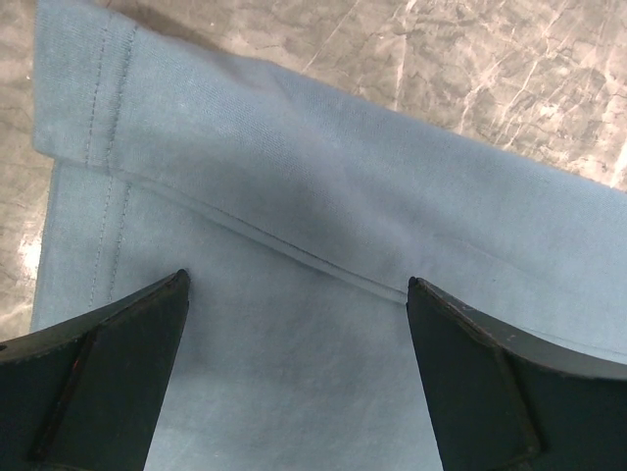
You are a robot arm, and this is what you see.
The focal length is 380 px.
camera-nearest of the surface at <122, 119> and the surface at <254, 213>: The surface at <122, 119>
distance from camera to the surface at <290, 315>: 16.5 centimetres
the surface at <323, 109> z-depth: 15.3 centimetres
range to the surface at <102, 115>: 12.7 centimetres
